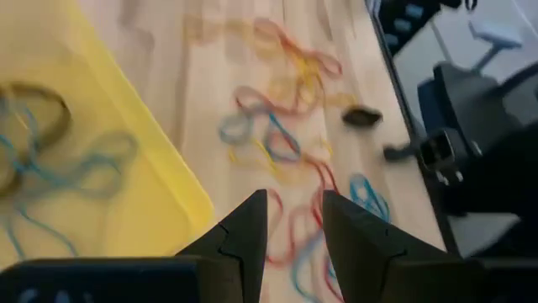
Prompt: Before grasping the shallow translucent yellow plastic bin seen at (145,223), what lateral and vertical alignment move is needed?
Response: I'd say 121 mm to the left and 83 mm down.

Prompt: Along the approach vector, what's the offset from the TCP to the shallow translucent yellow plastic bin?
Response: Around 106 mm to go.

